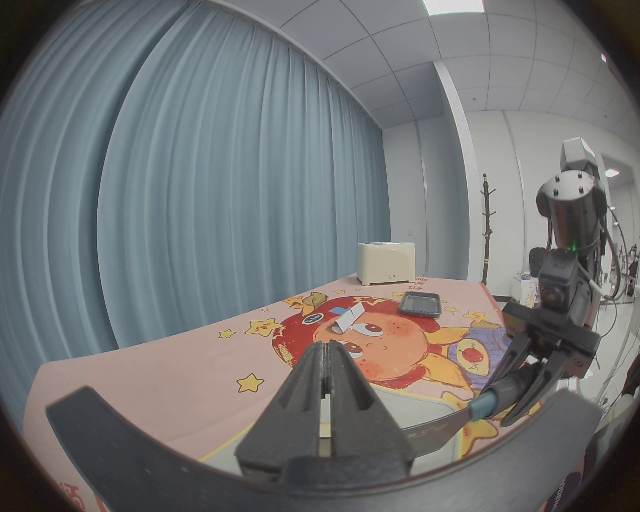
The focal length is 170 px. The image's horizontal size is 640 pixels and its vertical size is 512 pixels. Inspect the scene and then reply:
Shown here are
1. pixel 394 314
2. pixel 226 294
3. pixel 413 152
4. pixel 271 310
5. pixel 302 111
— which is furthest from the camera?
pixel 413 152

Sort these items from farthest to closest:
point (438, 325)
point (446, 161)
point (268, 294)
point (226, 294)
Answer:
point (446, 161) > point (268, 294) > point (226, 294) > point (438, 325)

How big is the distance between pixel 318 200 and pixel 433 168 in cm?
223.7

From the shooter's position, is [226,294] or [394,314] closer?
[394,314]

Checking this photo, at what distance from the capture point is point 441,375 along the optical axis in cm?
18.0

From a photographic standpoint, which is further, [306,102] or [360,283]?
[306,102]

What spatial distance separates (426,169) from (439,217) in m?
0.814

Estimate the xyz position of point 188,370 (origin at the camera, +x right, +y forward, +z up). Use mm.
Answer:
(-204, 196, -179)

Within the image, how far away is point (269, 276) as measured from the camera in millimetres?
1071

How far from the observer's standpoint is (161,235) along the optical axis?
1.991 ft

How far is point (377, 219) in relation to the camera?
2.421 meters

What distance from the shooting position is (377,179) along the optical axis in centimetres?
243.6

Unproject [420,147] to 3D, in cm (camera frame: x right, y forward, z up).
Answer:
(166.4, 237.3, 180.3)

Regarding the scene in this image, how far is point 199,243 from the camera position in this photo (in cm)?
73.2

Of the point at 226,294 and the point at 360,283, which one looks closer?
the point at 360,283

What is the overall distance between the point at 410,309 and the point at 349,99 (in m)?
2.649

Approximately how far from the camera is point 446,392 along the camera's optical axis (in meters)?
0.149

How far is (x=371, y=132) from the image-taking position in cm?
234.1

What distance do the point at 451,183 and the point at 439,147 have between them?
63.3 centimetres

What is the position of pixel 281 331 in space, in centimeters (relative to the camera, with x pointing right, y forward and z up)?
(-8.2, 34.1, -16.1)

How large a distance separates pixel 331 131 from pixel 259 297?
167.1 cm

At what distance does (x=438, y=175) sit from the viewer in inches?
89.79

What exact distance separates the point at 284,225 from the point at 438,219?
2.468 m
